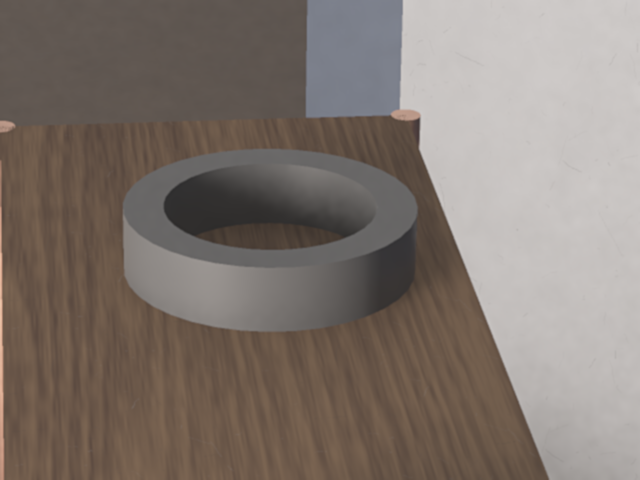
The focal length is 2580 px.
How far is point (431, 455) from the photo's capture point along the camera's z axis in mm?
803

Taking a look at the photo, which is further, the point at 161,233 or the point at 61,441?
the point at 161,233

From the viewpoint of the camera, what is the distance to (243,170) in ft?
3.121

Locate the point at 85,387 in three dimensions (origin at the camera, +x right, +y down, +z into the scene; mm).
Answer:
(-76, 48, 841)

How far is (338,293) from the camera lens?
88.0 cm

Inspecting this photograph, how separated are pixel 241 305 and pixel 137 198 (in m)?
0.070

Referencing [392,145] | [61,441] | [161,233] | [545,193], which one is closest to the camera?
[61,441]

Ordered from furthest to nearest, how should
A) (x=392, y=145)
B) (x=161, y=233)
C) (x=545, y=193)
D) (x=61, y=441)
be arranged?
(x=545, y=193)
(x=392, y=145)
(x=161, y=233)
(x=61, y=441)

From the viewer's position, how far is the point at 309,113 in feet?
13.295

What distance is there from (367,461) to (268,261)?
102 millimetres

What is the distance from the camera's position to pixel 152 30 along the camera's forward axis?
4460 millimetres

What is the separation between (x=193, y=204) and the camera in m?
0.945

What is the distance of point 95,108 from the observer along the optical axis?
4126 millimetres

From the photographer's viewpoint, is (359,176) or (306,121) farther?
(306,121)

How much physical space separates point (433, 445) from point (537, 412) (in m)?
1.340

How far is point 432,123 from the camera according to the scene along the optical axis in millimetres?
2134

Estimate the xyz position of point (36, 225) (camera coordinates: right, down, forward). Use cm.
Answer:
(-10.5, -0.5, 95.7)

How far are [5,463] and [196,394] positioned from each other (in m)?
0.074

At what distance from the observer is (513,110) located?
206.1cm

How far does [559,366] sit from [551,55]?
26.4 cm

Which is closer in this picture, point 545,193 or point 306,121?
point 306,121

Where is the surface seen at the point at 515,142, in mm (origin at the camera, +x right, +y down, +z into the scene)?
(157, -78, 2070)

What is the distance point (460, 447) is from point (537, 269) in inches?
50.84
